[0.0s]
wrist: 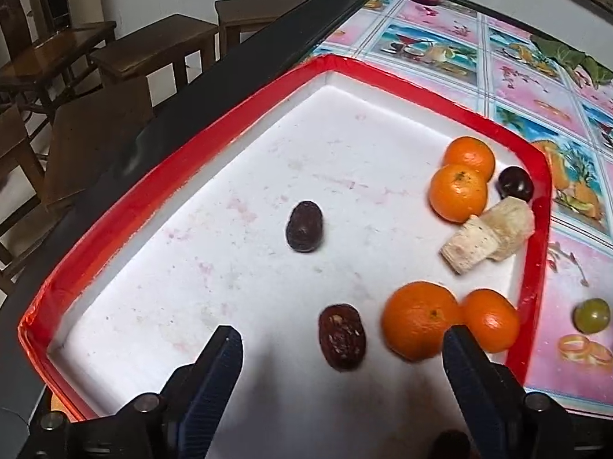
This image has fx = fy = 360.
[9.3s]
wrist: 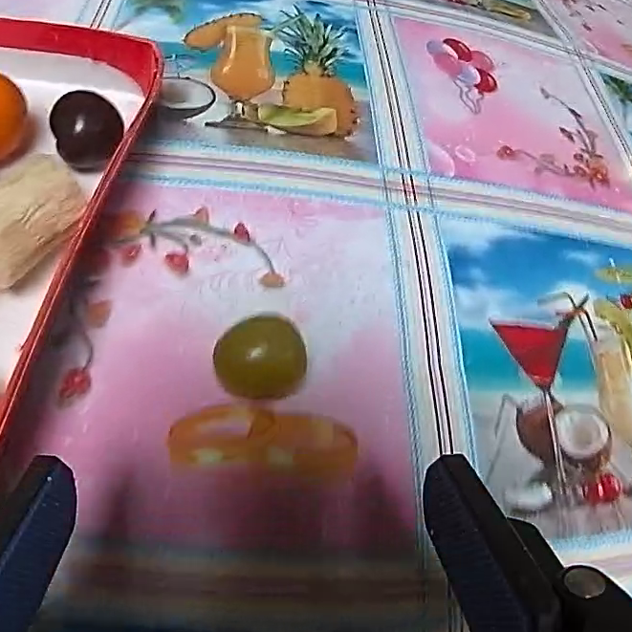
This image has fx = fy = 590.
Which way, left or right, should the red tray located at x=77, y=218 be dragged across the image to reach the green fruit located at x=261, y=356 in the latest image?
right
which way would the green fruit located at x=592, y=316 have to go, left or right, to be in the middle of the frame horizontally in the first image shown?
left
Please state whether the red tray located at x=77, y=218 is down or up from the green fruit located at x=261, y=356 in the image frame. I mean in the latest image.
up
